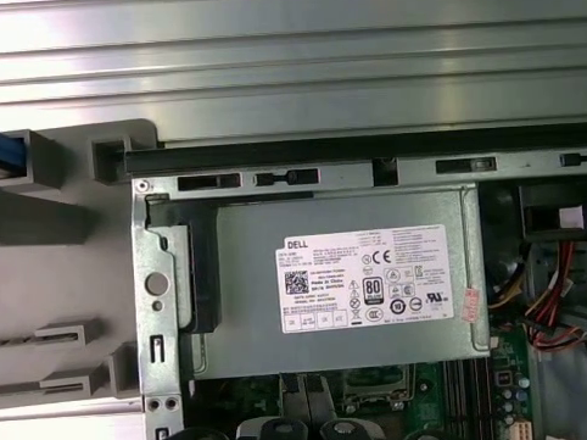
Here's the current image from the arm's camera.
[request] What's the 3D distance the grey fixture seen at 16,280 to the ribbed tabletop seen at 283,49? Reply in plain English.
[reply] Straight line: 27.2 centimetres.
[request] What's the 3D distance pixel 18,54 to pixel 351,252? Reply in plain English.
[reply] Straight line: 31.9 centimetres.
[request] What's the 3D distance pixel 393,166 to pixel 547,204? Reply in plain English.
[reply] Straight line: 7.7 centimetres.
